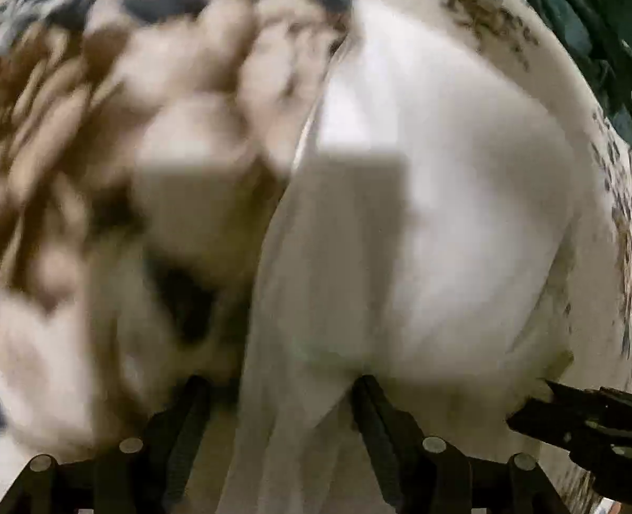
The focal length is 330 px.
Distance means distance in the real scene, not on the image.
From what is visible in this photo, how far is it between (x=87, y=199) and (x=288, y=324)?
3.31 inches

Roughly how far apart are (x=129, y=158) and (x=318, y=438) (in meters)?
0.125

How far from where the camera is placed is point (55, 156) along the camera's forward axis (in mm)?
86

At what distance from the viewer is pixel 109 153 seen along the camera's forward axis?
0.308 feet

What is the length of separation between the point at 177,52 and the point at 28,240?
9.3 centimetres

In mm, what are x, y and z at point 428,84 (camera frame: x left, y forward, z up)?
(-59, 142, 89)

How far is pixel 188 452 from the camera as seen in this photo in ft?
0.245

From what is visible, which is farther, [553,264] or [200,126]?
[553,264]

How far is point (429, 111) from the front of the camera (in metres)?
0.140

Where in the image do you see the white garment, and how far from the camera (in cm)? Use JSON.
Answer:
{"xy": [435, 233], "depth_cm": 13.3}

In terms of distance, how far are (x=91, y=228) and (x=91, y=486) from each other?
80mm

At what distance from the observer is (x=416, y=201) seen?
0.133 metres

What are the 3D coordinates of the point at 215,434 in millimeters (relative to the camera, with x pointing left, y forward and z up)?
(37, 104, -66)

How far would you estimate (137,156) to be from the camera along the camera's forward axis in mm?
97

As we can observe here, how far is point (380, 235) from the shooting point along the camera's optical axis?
4.95 inches

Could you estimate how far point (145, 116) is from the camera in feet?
0.327

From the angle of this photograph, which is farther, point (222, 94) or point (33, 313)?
point (222, 94)

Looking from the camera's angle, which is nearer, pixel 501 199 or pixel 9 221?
pixel 9 221
